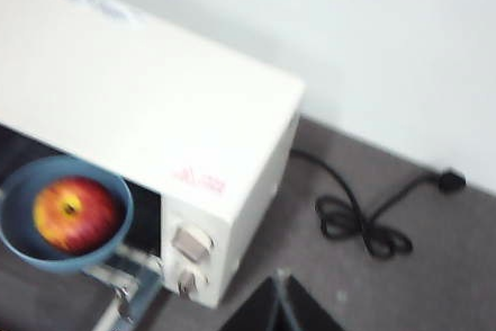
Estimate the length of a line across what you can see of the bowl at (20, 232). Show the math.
Real size ≈ 12.5 cm
Opposite edges: (2, 189), (123, 240)
Size in the image = √((123 - 2)² + (240 - 189)²) = 131 px
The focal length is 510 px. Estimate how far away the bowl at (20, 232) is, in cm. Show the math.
Distance from the camera = focal length × real size / size in the image = 510 × 12.5 / 131 = 48.7 cm
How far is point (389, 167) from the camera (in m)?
0.786
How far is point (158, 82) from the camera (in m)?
0.489
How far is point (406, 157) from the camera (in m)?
0.805
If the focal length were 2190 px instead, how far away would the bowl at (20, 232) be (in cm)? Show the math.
Distance from the camera = focal length × real size / size in the image = 2190 × 12.5 / 131 = 209.0 cm
